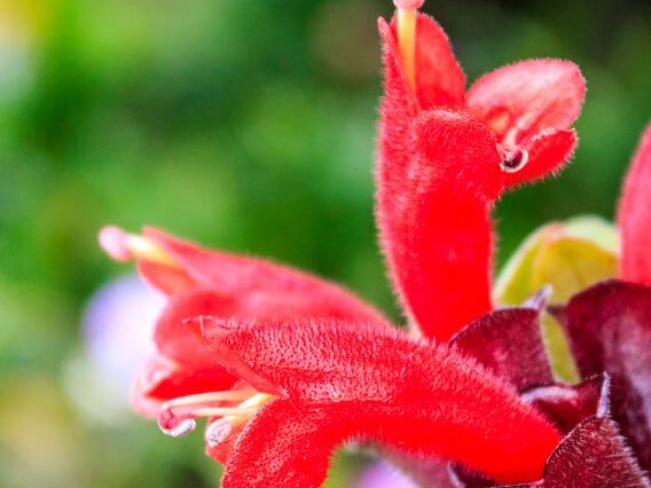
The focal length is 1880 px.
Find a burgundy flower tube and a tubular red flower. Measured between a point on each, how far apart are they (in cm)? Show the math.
Burgundy flower tube: pixel (646, 376), depth ≈ 16.3 cm
Tubular red flower: pixel (365, 408), depth ≈ 15.6 cm
Gap in the image plane ≈ 2.5 cm
Depth gap = 16.3 - 15.6 = 0.7 cm
Straight-line distance = √(gap in the image plane² + depth gap²) = √(2.5² + 0.7²) = 2.6 cm
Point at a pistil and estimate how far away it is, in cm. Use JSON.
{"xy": [408, 20], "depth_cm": 16.0}
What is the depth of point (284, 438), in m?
0.153
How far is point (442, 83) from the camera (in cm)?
16.2
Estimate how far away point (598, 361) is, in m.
0.165
